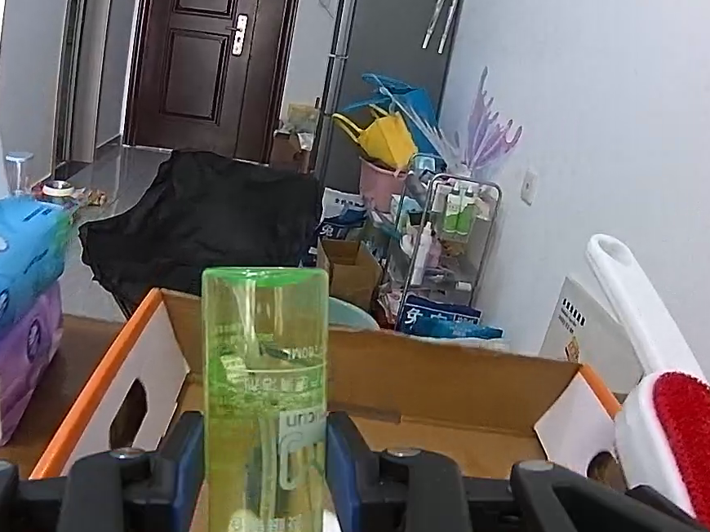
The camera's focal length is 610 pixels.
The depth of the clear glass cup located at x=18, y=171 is 263 cm.
